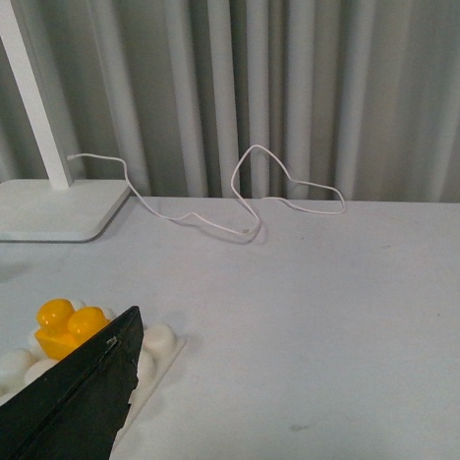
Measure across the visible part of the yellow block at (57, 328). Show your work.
Actual span ≈ 4.5 cm
Edges: (39, 342), (86, 306)
Apparent span = sqrt((86 - 39)^2 + (342 - 306)^2) = 59 px
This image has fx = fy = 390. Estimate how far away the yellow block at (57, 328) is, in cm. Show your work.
Depth = focal length * actual span / apparent span = 390 * 4.5 / 59 = 29.7 cm
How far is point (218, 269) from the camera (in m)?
0.447
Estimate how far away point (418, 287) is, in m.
0.415
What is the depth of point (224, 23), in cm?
49.9
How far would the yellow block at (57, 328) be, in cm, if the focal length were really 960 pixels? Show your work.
Depth = focal length * actual span / apparent span = 960 * 4.5 / 59 = 73.2 cm
